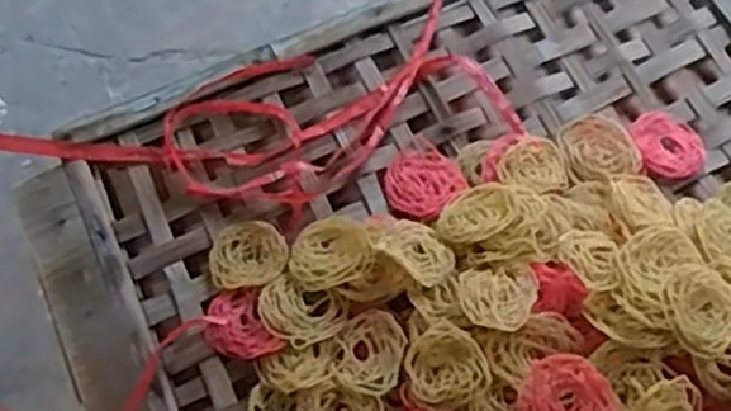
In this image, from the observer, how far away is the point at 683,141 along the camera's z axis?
78.1cm

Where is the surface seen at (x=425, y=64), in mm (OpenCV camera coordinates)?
(53, -127, 809)

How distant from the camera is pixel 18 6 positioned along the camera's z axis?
1.63 metres

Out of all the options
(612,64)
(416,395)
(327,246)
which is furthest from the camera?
(612,64)

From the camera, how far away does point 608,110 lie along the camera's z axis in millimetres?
795

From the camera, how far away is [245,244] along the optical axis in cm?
72.9

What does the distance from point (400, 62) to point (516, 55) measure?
0.347 ft

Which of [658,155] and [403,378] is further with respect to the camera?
[658,155]

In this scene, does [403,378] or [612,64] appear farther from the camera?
[612,64]

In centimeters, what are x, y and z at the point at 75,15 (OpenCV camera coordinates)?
(-52.6, -34.3, 161.9)

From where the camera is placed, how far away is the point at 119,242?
0.72 meters

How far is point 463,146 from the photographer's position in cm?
77.8

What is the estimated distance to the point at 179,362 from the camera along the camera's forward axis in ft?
2.25

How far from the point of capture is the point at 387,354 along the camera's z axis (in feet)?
2.20

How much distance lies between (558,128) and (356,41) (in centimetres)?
19.7

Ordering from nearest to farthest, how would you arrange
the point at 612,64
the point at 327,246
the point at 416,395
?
the point at 416,395, the point at 327,246, the point at 612,64

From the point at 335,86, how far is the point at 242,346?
254 mm

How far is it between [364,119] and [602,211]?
214 millimetres

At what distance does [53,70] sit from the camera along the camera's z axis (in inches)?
63.10

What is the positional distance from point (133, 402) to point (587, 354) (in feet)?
1.08

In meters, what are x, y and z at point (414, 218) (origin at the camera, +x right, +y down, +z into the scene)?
(0.041, 0.011, 0.744)

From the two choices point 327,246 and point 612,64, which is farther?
point 612,64

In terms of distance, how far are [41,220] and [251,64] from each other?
8.82 inches
